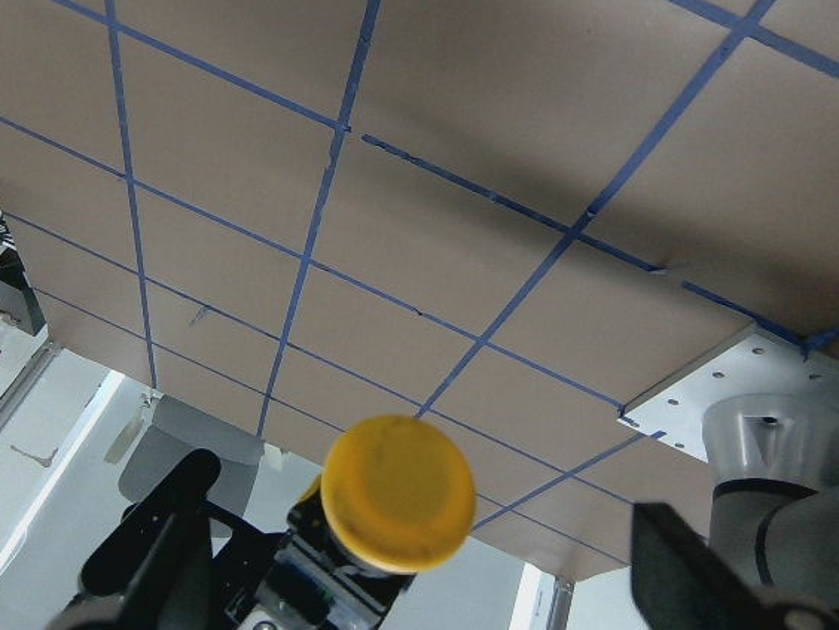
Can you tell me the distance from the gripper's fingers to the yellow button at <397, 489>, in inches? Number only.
1.9
